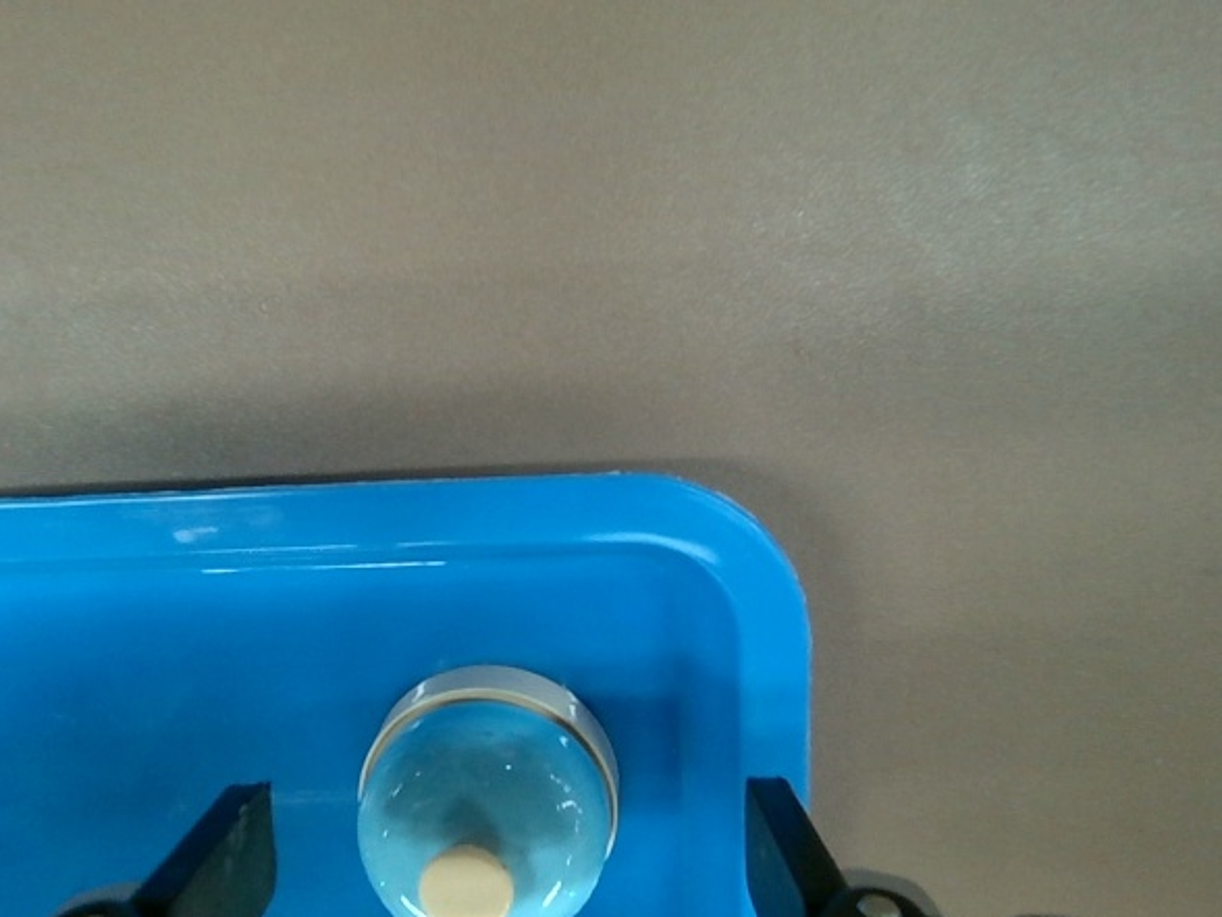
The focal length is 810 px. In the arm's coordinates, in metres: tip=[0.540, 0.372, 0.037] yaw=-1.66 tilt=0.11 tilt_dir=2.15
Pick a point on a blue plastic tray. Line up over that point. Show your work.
Blue plastic tray: at (111, 656)
Going straight down, the gripper lands at: (513, 776)
Error right in the picture ≈ -0.107 m
Error up in the picture ≈ 0.014 m
Picture right, in the arm's axes = (cos(yaw), sin(yaw)) = (cos(-1.66), sin(-1.66)) = (-0.089, -0.996)
Picture up, in the arm's axes = (-sin(yaw), cos(yaw)) = (0.996, -0.089)
Move = error right · picture right + error up · picture up = -0.107 · (-0.089, -0.996) + 0.014 · (0.996, -0.089) = (0.023, 0.105) m
Goal = tip + move = (0.540, 0.372) + (0.023, 0.105) = (0.563, 0.477) m
Length of the move = √(0.023² + 0.105²) = 0.107 m
Lined up before moving (within 0.02 m)? 0.107 ≥ 0.02, so no
